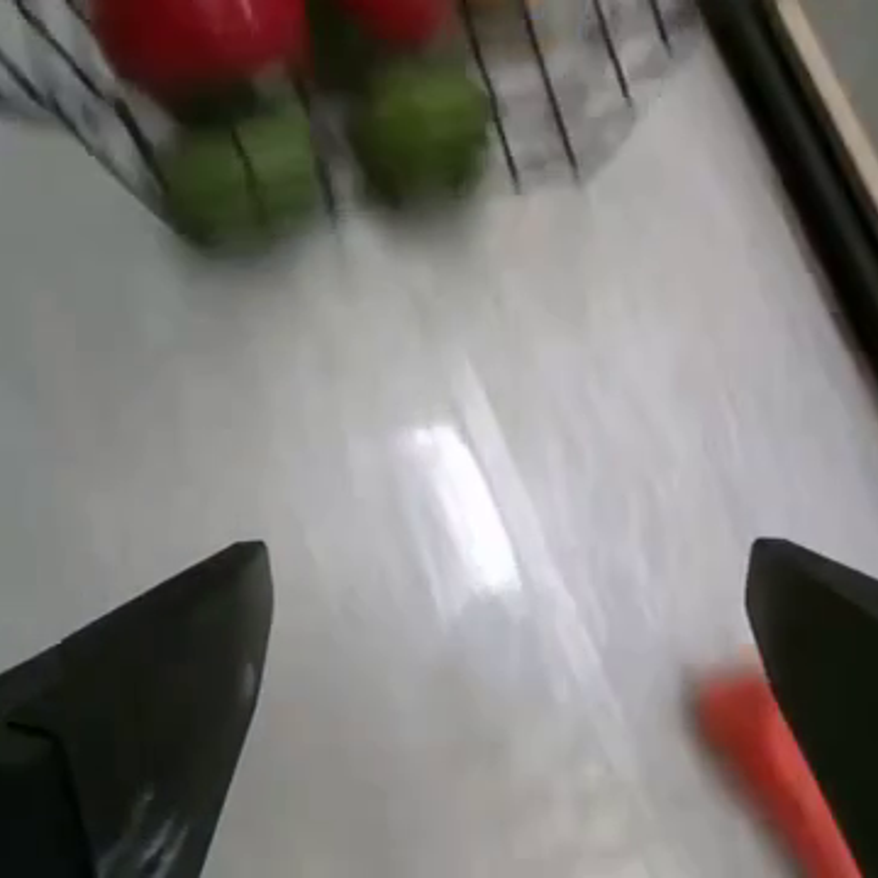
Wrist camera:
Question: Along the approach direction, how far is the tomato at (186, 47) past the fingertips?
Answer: Around 181 mm

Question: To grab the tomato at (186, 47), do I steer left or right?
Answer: Left

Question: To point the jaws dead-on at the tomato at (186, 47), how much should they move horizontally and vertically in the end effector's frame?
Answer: Left by 89 mm / up by 86 mm

